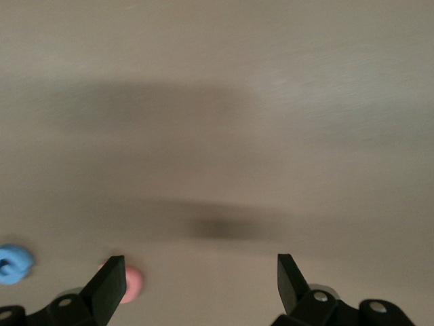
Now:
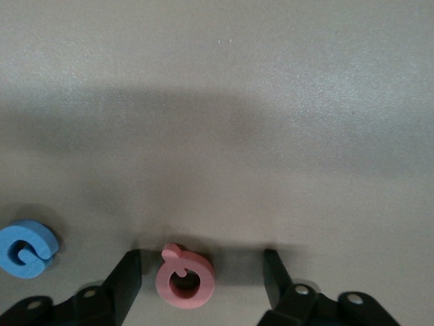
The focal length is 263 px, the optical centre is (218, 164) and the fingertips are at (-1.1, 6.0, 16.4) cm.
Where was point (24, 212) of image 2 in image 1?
[5, 238]
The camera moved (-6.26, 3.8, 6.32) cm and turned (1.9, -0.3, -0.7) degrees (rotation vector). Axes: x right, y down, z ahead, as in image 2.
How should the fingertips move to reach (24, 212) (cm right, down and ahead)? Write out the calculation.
Same point in image 1: (5, 238)
Lens distortion: small
With the camera's turn undone = (5, 238) rotated by (-1.9, 0.3, 0.7) degrees = (4, 245)
Shift in y = 245 - 212 = 33 px
Pixels from centre = 245 - 164 = 81 px
Depth = (focal length · move down - pixels from centre · move ahead) / shift = (263 · 3.8 - 81 · 6.32) / 33 = (999.4 - 511.92) / 33 = 487.48 / 33 = 14.8 cm
Right of the camera ≈ -11.1 cm
Down from the camera ≈ 2.7 cm
Offset = (right, down, depth) - fingertips = (-11.1, 2.7, 14.8) - (-1.1, 6.0, 16.4) = (-10.0, -3.3, -1.6) cm
Between the fingers? no
